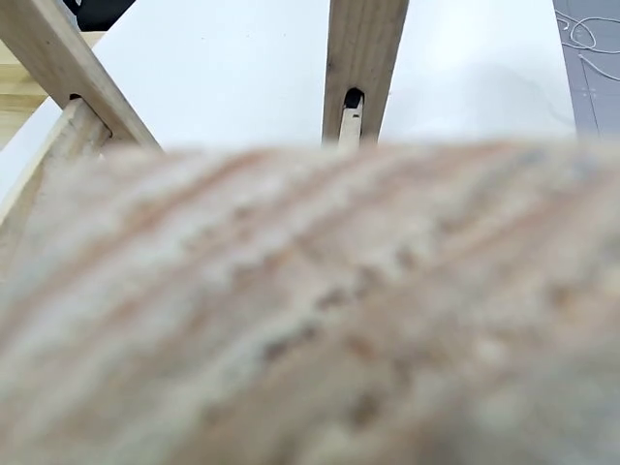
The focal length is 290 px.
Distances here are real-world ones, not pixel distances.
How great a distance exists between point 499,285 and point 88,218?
0.106 m

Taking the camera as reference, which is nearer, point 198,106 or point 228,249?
point 228,249

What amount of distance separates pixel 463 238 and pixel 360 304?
0.133 feet

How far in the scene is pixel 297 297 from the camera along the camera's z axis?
6.3cm

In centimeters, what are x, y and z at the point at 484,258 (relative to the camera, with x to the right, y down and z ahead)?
(4.5, 0.1, 7.9)

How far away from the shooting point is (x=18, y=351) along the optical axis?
0.052 m

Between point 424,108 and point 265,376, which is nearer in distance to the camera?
point 265,376

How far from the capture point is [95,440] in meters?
0.045

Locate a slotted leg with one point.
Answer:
[360,68]

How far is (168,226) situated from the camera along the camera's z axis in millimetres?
68

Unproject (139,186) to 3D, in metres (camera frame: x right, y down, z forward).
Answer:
(-0.047, -0.017, 0.077)

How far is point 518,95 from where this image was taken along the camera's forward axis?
1.159 ft

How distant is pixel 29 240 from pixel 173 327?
4.8cm

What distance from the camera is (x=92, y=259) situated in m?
0.062

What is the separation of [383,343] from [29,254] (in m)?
0.080

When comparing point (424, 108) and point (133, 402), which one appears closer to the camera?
point (133, 402)

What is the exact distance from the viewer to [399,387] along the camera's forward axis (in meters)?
0.050

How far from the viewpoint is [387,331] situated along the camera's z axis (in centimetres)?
6.7
